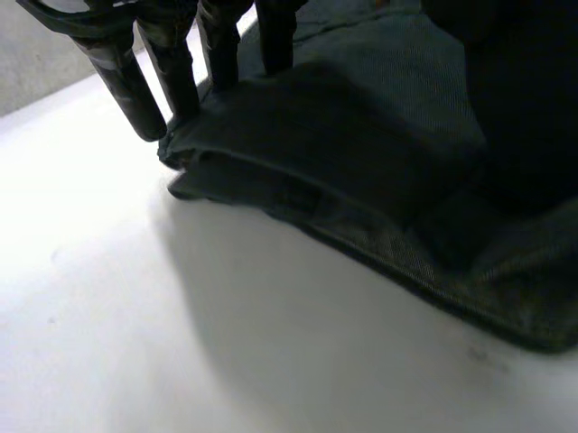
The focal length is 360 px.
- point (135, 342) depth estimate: 7.8 in
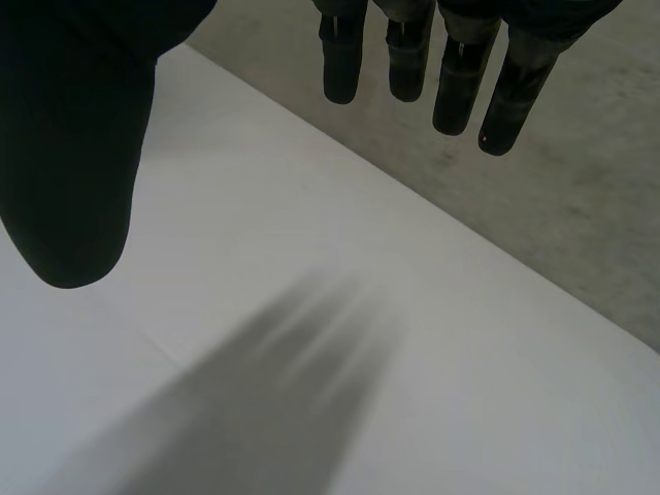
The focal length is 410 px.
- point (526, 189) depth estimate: 24.2 in
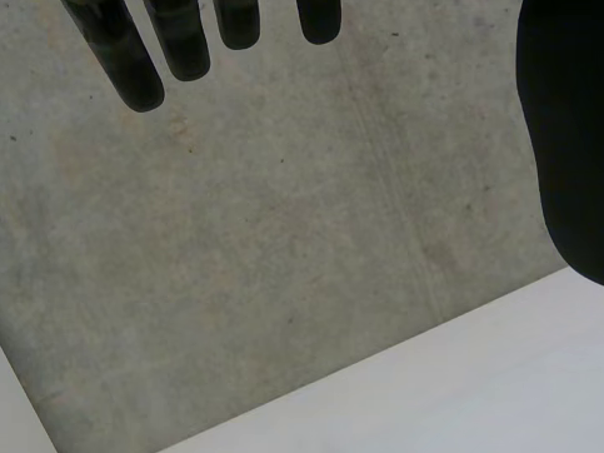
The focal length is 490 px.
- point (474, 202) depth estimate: 28.5 in
